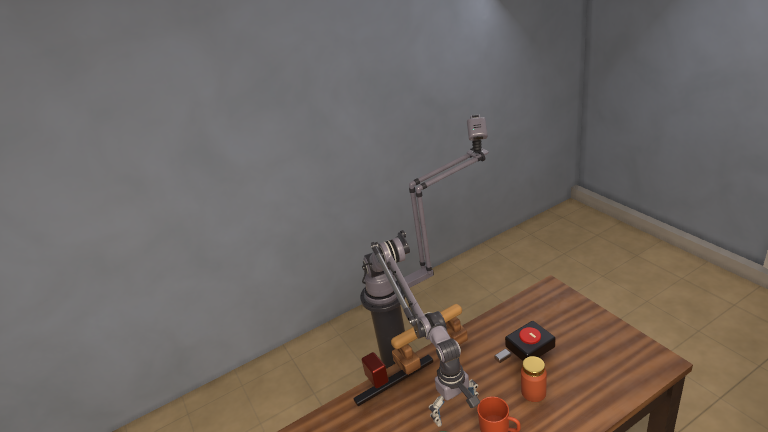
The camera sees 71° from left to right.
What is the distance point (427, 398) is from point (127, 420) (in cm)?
188.9

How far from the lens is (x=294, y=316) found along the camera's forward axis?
3.099 meters

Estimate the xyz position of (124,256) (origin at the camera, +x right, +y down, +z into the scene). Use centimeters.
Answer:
(-118.9, 18.6, 245.6)

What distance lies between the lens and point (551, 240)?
3593mm

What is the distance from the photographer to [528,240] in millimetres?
3631

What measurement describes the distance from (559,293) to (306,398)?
4.742ft

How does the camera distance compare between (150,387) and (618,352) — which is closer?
(618,352)

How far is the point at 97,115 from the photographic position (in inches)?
85.64

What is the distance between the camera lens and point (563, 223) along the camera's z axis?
3.737 m

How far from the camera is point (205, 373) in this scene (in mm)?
2936

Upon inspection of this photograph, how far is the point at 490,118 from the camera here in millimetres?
3279

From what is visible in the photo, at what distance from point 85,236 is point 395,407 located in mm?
1563

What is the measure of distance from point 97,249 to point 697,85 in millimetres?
3145

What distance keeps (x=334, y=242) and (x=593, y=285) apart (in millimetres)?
1545

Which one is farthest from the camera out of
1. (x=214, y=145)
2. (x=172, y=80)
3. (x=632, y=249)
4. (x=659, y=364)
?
(x=632, y=249)

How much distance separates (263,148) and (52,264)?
3.416ft

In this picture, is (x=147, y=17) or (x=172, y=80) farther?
(x=172, y=80)

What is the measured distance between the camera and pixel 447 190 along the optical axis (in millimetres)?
3329

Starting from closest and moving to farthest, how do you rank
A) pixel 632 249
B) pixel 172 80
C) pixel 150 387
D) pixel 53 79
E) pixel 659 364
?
pixel 659 364 < pixel 53 79 < pixel 172 80 < pixel 150 387 < pixel 632 249

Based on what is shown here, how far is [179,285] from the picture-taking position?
2653 millimetres

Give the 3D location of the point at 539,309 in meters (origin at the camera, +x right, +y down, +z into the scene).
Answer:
(0.579, 0.348, 1.994)

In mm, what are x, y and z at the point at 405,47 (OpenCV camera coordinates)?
(112, -875, 2782)

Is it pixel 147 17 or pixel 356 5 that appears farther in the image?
pixel 356 5
